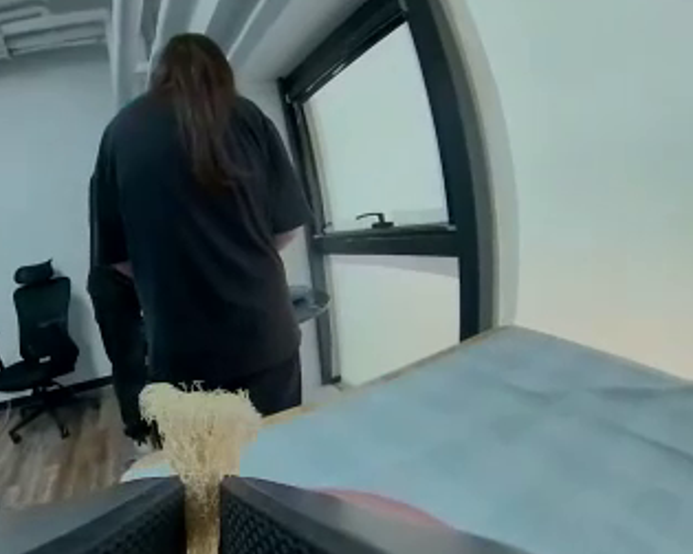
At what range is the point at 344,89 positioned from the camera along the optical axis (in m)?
1.402

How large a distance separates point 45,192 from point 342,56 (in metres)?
2.071

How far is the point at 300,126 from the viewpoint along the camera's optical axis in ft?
5.447

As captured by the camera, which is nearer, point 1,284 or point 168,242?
point 168,242

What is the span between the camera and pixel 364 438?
0.405 metres

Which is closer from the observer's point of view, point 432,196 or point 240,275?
point 240,275

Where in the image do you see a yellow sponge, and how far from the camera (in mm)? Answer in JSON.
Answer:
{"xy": [196, 429], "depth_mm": 98}

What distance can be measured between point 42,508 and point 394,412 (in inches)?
18.01

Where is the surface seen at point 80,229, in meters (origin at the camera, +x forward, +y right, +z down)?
(1.815, -1.797, -0.395)

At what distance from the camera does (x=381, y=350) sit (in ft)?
5.269

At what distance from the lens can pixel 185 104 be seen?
58.5 cm

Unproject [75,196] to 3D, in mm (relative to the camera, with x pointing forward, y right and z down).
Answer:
(1788, -1811, -641)

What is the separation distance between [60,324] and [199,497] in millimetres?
2256

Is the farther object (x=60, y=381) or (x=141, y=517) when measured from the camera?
(x=60, y=381)

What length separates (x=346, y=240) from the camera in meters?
1.618

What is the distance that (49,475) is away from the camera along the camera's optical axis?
996 millimetres

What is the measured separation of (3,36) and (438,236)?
9.081 ft

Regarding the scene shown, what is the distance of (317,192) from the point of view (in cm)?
172.8
